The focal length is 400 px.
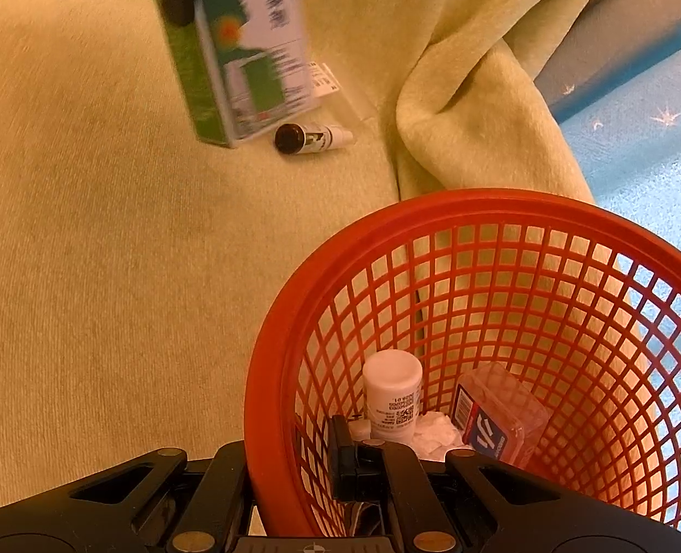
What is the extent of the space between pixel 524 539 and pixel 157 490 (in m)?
0.068

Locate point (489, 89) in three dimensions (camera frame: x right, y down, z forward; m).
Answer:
(0.194, -0.249, 0.481)

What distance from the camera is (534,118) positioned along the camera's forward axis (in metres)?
0.431

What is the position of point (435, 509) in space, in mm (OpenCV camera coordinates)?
(18, 41, 64)

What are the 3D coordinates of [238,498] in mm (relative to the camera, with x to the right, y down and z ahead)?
(-19, 42, 69)

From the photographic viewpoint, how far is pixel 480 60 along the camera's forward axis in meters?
0.498

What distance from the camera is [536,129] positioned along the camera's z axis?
1.396ft

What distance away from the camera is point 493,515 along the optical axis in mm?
60

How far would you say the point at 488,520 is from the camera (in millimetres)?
61

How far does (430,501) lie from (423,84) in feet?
1.891

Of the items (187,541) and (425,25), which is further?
(425,25)

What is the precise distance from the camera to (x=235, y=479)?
0.246ft

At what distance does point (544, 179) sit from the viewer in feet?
1.343

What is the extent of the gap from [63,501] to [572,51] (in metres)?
0.754

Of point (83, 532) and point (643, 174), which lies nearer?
point (83, 532)

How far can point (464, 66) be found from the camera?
0.503 m

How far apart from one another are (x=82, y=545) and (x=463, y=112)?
0.572 m

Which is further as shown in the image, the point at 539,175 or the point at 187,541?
the point at 539,175

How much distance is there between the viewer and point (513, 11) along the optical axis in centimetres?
45.9

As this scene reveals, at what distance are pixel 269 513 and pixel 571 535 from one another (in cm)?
6.1

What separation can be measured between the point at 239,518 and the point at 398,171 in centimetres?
54.9
